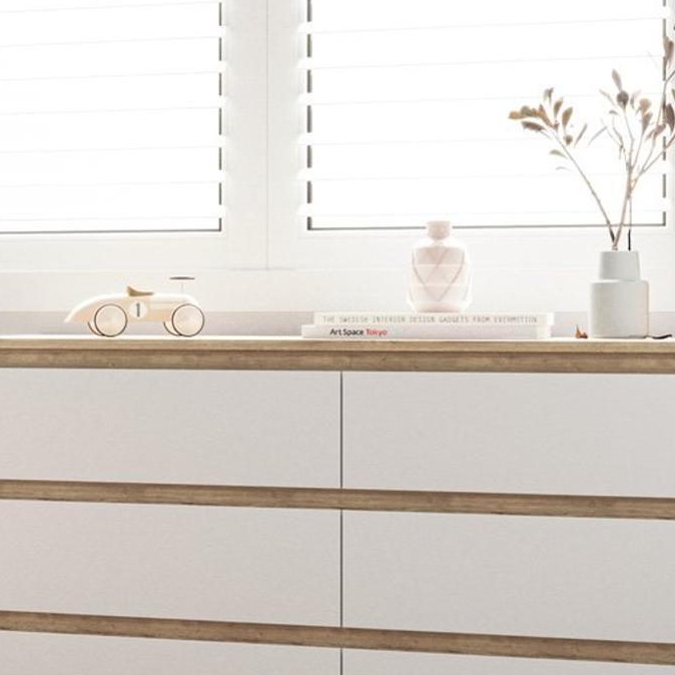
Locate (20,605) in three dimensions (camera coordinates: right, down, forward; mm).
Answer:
(-521, 441, 2562)

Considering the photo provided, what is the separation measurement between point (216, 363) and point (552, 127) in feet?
2.25

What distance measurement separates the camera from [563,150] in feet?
9.26

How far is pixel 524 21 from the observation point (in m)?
2.83

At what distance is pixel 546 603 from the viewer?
241 centimetres

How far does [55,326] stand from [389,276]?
0.63 m

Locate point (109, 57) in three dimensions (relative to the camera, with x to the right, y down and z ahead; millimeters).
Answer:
(-427, -523, 2981)

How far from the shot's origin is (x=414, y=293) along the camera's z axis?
104 inches

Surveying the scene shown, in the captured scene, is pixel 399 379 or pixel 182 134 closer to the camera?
pixel 399 379

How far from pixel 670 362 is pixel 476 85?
0.72 metres

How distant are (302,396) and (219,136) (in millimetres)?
662

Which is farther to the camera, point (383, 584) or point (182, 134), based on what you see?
point (182, 134)

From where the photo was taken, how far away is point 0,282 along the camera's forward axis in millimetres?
2965

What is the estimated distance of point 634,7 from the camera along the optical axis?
2806 millimetres

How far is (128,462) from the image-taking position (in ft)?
8.33

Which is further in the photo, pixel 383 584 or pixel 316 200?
pixel 316 200

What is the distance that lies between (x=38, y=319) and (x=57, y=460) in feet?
1.56

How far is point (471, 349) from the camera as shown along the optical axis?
95.6 inches

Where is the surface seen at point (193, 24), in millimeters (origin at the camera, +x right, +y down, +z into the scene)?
(-266, -576, 2953)

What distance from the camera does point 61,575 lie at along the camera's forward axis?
100 inches

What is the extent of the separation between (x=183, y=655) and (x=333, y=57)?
1112 mm
